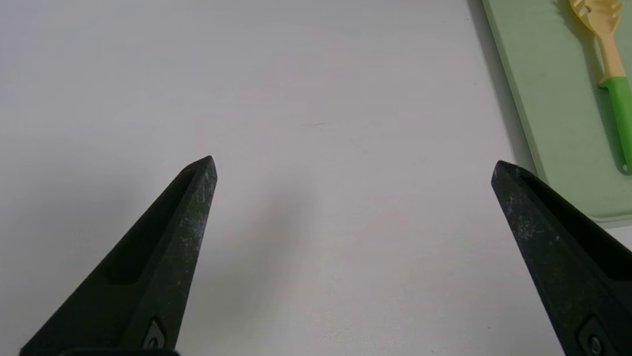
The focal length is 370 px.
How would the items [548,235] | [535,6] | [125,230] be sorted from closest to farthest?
1. [548,235]
2. [125,230]
3. [535,6]

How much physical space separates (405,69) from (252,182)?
0.144 meters

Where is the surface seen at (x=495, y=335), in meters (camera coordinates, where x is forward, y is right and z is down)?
(0.222, 0.110, 0.096)

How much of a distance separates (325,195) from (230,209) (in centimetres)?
6.3

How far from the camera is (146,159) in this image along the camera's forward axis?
25.0cm

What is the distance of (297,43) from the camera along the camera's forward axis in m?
0.288

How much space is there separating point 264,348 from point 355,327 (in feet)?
0.178

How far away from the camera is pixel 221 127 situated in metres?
0.260

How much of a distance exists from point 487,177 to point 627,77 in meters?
0.155

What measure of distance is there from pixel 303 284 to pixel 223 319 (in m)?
0.051

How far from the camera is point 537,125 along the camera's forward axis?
0.886 ft

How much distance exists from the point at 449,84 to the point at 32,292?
30.8 cm

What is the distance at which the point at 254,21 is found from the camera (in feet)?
0.962

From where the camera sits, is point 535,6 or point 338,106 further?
point 535,6

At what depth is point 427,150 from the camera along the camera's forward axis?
263 mm

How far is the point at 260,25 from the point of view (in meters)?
0.292

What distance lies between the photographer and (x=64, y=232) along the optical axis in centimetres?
23.1

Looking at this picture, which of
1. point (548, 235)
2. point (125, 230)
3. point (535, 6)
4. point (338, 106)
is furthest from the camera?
point (535, 6)

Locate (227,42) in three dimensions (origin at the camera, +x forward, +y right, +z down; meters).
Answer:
(0.285, -0.067, -0.103)

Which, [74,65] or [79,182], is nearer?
[79,182]

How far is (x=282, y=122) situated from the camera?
0.868 feet

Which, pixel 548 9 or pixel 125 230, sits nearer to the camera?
pixel 125 230

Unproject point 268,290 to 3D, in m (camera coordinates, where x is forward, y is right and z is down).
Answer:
(0.225, -0.028, 0.068)
